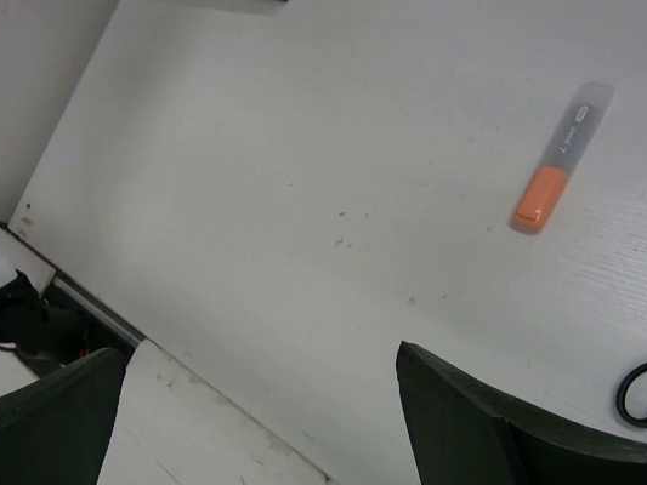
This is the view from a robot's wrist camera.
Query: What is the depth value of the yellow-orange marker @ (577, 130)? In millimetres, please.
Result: It's about 357 mm away.
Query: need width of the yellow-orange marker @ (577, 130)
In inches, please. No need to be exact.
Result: Something like 1 in.
